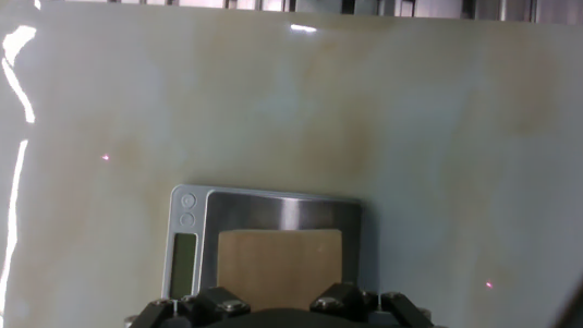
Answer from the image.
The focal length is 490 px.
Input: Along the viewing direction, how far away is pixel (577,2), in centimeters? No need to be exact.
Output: 33
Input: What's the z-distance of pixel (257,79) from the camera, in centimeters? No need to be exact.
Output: 33
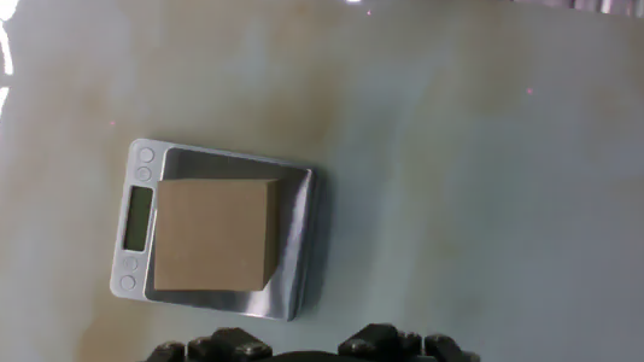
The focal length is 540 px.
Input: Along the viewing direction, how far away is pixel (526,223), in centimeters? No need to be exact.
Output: 36
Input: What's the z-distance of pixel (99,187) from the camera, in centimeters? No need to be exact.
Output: 37
